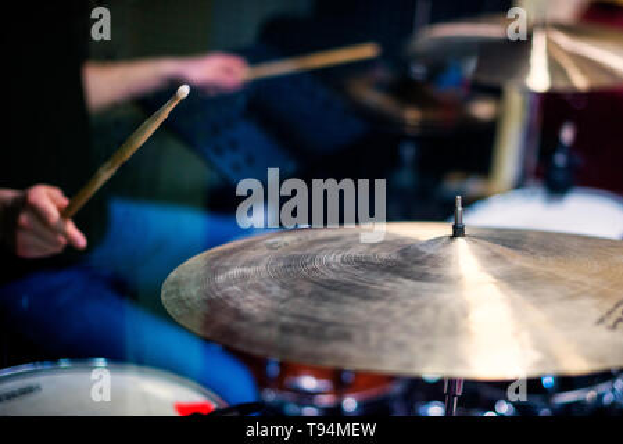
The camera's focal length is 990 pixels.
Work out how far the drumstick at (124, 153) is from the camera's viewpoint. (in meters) Around 1.28 m.
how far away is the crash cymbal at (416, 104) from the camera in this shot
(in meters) Around 2.55 m.
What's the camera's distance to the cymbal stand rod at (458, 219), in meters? Around 1.34 m.
